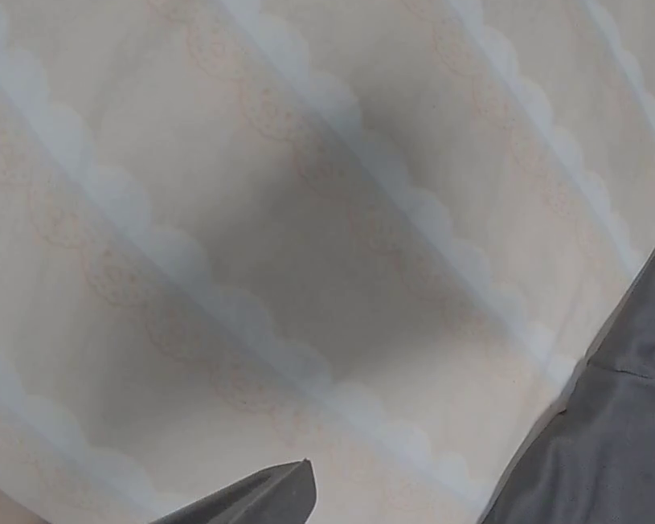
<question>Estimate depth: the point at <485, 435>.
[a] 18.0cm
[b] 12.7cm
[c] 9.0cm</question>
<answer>[a] 18.0cm</answer>
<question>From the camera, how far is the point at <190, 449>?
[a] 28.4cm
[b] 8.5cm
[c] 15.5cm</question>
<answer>[c] 15.5cm</answer>
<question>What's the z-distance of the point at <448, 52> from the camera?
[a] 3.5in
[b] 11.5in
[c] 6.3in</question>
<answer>[c] 6.3in</answer>
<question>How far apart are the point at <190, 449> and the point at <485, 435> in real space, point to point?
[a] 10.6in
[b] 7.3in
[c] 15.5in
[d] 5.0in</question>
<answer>[d] 5.0in</answer>
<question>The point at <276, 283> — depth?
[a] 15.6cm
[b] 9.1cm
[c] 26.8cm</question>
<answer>[a] 15.6cm</answer>
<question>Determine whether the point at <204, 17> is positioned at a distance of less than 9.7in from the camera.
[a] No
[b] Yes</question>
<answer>[b] Yes</answer>
